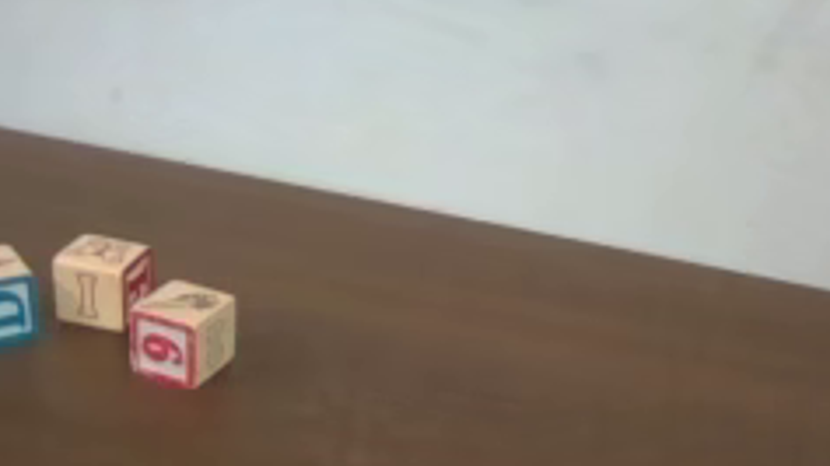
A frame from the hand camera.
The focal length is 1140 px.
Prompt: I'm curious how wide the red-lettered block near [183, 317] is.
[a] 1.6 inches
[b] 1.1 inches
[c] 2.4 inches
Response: a

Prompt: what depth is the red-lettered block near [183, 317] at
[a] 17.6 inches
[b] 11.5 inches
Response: a

